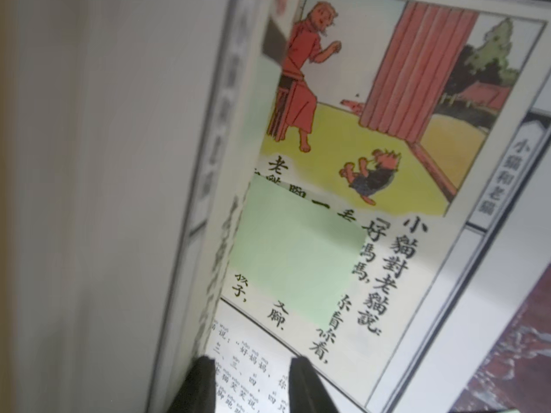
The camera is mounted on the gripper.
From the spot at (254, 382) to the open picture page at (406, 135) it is 14.8 centimetres.
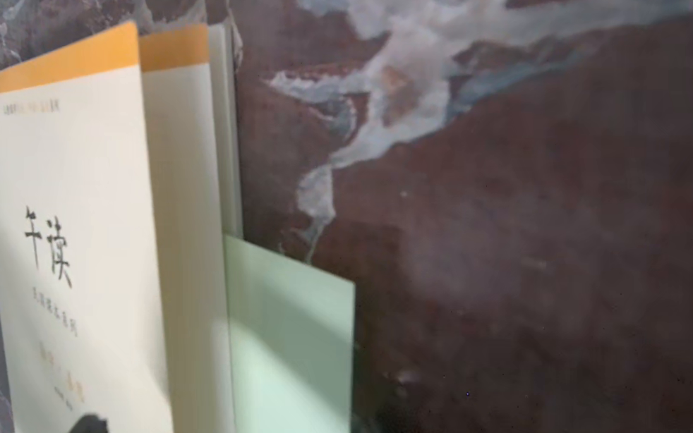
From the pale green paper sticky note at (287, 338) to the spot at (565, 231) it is 5.8 centimetres.
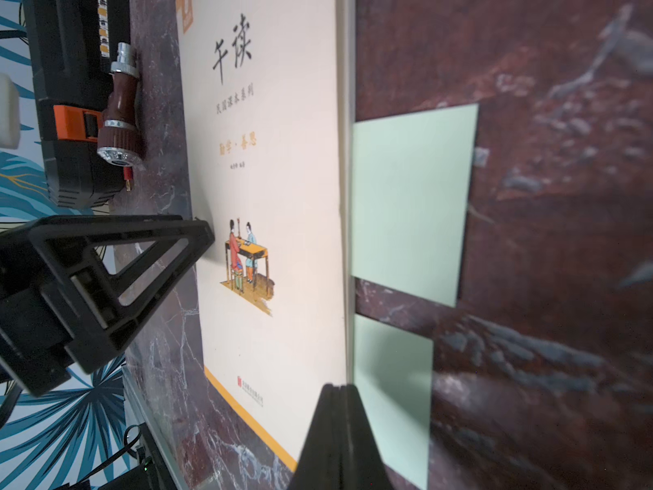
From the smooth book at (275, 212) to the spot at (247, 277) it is 4.8 centimetres.
